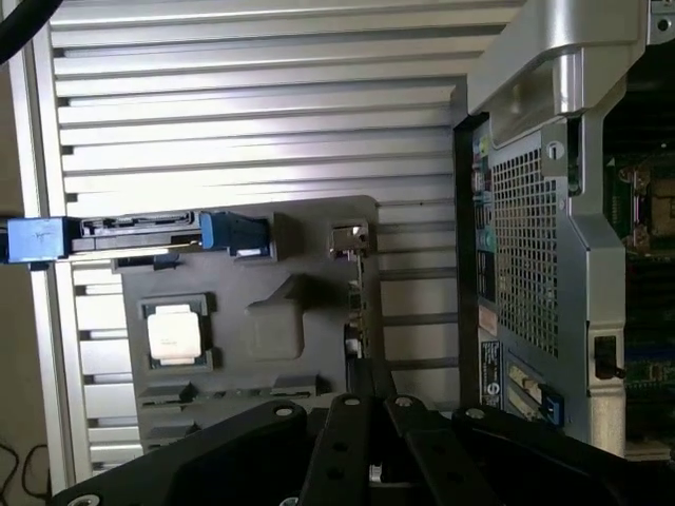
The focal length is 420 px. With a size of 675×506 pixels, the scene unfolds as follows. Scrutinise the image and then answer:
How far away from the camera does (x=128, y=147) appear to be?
13.83 inches

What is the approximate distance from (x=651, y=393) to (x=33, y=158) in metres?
0.554

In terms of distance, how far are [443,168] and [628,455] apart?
278 millimetres

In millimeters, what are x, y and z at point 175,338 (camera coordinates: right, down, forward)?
(-131, 66, 337)

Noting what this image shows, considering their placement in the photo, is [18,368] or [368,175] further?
[18,368]

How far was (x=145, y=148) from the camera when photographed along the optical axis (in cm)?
35.1

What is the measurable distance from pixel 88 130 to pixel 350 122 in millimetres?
224

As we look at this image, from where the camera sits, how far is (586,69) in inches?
7.03

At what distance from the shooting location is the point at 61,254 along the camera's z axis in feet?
0.624

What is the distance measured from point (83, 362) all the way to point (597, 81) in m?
0.420

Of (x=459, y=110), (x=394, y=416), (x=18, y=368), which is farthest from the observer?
(x=18, y=368)

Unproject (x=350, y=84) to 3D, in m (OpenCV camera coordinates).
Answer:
(0.012, -0.144, 0.345)

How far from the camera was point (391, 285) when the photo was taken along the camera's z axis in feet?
1.167

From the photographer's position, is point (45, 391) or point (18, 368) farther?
point (18, 368)

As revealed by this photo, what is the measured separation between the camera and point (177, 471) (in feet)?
0.260

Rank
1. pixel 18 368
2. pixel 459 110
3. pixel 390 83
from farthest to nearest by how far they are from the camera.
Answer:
pixel 18 368 > pixel 390 83 > pixel 459 110

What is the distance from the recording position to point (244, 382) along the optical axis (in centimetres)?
35.4

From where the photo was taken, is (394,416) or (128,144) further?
(128,144)

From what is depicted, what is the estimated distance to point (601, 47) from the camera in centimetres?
17.7

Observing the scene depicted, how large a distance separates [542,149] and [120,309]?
0.342m

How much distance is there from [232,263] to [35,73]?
0.234m

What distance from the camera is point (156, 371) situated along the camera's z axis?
34.1 centimetres

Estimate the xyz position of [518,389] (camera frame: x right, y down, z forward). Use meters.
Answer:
(0.138, 0.100, 0.314)
